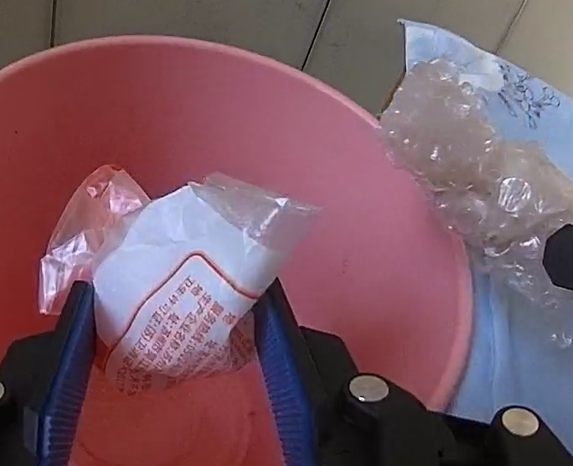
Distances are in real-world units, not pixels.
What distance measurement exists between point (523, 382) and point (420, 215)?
0.296ft

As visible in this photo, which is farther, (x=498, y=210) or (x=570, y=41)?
(x=570, y=41)

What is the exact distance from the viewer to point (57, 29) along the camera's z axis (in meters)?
0.619

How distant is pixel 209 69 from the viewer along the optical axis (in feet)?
0.844

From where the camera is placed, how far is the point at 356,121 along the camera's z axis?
256 millimetres

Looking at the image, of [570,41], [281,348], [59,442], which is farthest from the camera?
[570,41]

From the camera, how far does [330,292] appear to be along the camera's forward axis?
293 millimetres

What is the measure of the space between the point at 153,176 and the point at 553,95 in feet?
1.036

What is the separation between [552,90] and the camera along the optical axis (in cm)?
37.2

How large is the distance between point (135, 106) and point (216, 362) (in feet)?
0.610

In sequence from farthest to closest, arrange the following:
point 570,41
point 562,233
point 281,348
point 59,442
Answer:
point 570,41, point 562,233, point 281,348, point 59,442

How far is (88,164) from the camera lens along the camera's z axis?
0.264m

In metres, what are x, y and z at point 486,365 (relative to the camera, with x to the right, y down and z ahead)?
(0.079, 0.052, 0.187)

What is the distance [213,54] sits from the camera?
0.253 metres

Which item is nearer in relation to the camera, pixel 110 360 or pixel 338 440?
pixel 338 440

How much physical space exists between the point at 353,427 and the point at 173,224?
55 mm

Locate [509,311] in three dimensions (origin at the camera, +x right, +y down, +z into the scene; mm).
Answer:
(103, 38, 220)

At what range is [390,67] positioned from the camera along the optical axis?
866 mm

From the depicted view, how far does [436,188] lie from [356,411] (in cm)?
9.5

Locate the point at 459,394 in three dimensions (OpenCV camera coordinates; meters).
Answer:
(0.066, 0.060, 0.179)

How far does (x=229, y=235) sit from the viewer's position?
104 mm

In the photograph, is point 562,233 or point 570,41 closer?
point 562,233

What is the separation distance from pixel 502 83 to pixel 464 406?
25.5 centimetres
